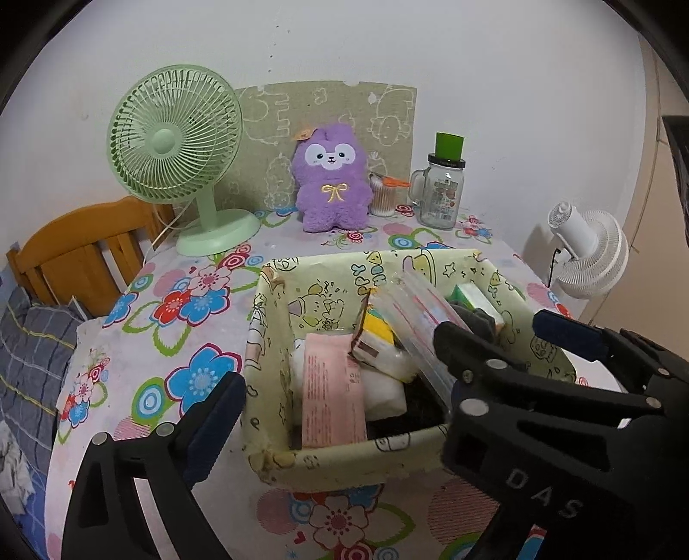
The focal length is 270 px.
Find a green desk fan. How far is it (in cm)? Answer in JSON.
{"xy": [181, 159], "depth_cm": 26.9}
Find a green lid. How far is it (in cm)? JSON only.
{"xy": [449, 147], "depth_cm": 38.7}
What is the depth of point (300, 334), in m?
0.248
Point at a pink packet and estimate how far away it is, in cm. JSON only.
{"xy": [332, 387], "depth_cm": 16.4}
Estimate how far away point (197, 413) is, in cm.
7.8
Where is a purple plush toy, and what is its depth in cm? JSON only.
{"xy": [332, 181], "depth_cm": 42.2}
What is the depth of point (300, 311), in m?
0.231
